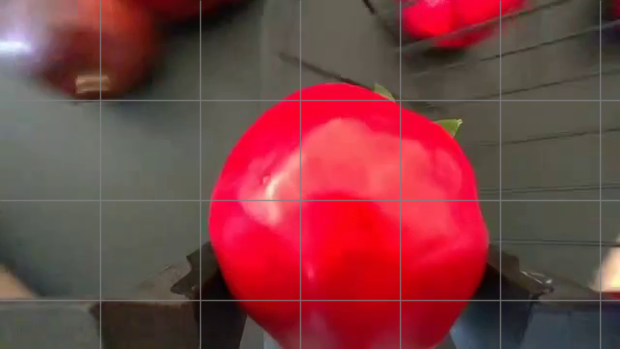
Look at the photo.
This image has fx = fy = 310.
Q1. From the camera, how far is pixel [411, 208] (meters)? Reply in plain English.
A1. It's about 0.061 meters away.

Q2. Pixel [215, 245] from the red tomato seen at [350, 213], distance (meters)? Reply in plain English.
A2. Close to 0.034 meters.

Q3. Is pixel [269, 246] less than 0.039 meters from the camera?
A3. No.

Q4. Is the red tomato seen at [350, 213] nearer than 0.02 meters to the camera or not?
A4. No.

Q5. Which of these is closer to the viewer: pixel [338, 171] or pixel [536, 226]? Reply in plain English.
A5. Pixel [338, 171].

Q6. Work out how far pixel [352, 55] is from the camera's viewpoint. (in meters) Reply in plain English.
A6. Somewhere near 0.210 meters.

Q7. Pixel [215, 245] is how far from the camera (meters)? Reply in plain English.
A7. It's about 0.073 meters away.

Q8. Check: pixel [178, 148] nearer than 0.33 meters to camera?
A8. Yes.

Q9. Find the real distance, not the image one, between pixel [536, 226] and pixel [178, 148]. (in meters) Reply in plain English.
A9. Roughly 0.240 meters in a straight line.

